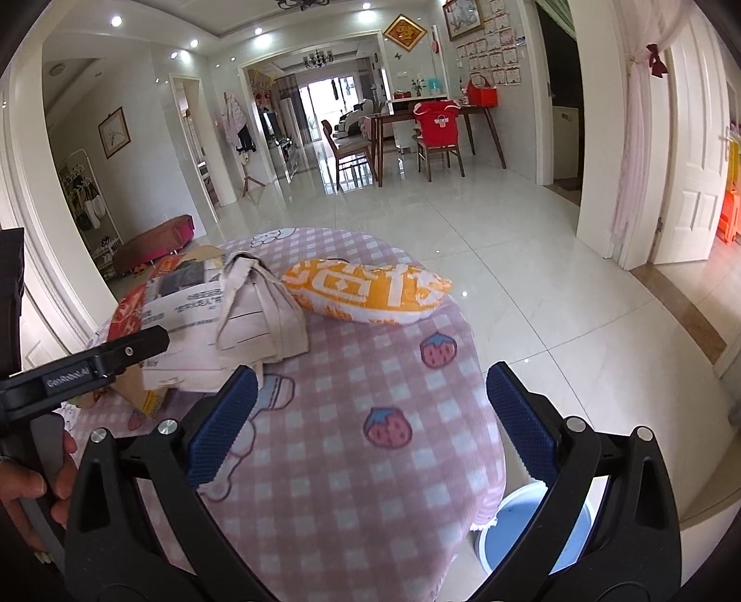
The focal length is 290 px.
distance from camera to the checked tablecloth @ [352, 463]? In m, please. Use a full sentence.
The range from the camera to the checked tablecloth @ [352, 463] is 0.129 m.
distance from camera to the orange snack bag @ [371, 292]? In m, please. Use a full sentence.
The range from the camera to the orange snack bag @ [371, 292] is 0.196 m.
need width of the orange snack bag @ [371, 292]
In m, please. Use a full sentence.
The orange snack bag @ [371, 292] is roughly 0.041 m across.
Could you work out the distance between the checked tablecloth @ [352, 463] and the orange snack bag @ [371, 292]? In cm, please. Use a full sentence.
The checked tablecloth @ [352, 463] and the orange snack bag @ [371, 292] sit about 11.1 cm from each other.
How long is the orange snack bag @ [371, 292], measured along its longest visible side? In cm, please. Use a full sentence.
The estimated length of the orange snack bag @ [371, 292] is 12.1 cm.
